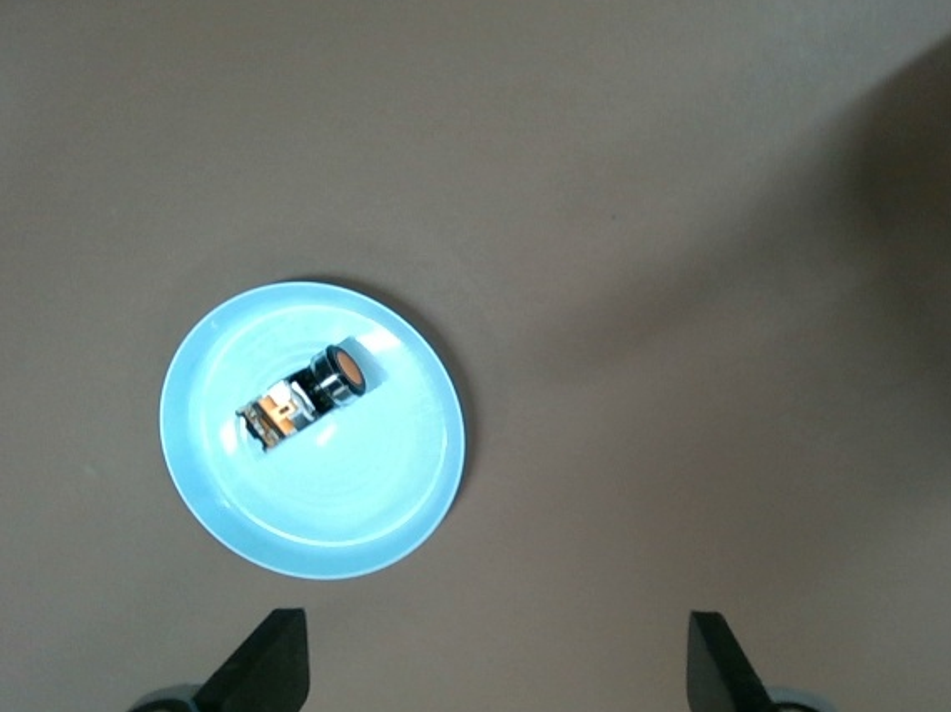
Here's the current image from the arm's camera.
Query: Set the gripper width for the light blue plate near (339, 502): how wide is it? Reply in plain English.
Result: The light blue plate near (339, 502) is roughly 18.3cm across.
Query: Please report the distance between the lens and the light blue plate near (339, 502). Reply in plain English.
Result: The light blue plate near (339, 502) is at a depth of 41.1cm.
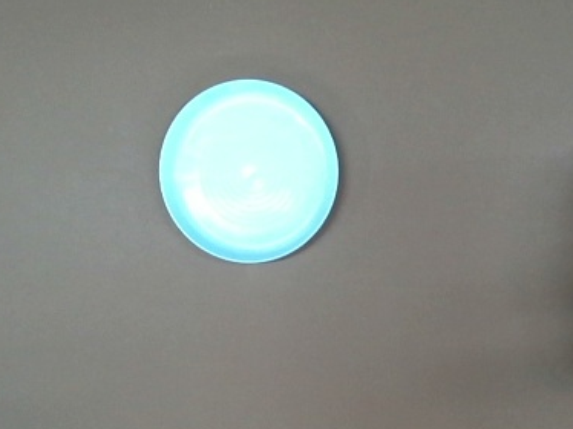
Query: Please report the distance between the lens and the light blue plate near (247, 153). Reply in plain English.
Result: The light blue plate near (247, 153) is at a depth of 61.6cm.
